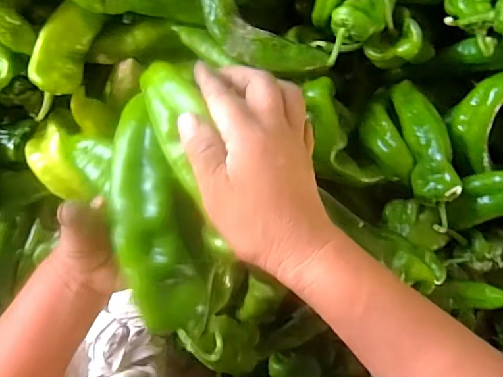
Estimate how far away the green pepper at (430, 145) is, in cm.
45.1
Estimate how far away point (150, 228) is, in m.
0.309
